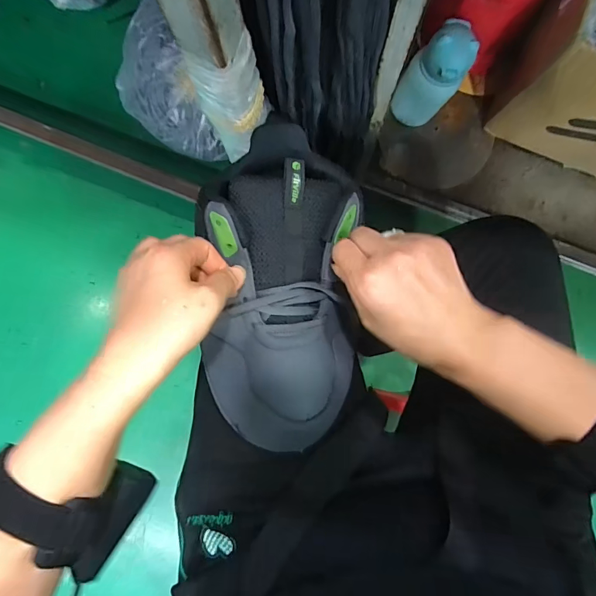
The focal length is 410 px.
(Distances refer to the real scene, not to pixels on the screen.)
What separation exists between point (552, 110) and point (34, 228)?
3.147 feet

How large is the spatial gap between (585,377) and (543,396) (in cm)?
2.7

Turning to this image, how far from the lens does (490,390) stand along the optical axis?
0.260 meters

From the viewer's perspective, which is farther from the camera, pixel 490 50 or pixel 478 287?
pixel 490 50

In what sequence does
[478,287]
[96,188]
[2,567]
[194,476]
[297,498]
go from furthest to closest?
[96,188] > [478,287] > [194,476] > [297,498] > [2,567]

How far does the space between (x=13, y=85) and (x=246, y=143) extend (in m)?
0.886

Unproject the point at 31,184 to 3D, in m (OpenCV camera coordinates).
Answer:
(-0.554, -0.237, 0.851)

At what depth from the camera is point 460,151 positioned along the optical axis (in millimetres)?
718

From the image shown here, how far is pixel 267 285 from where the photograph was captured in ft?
1.070

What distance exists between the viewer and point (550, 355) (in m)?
0.256

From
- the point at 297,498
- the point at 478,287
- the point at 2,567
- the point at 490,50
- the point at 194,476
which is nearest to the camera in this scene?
the point at 2,567

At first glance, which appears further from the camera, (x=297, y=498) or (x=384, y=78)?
(x=384, y=78)

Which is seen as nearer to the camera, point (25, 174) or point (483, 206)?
point (483, 206)

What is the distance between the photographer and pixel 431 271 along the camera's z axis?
0.869ft

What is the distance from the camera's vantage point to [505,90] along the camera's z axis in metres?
0.670

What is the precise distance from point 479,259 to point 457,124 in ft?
1.233

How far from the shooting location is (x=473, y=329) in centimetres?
26.5

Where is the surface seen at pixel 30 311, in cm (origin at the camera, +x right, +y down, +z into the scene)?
(-57.4, 2.8, 87.8)

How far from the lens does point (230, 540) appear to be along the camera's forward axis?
0.343 meters

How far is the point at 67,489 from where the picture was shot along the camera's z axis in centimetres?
21.9

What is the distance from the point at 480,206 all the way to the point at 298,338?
556 millimetres

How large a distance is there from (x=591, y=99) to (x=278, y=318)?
1.668 ft

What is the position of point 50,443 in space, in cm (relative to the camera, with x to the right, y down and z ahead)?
(-13.2, 7.8, 21.8)
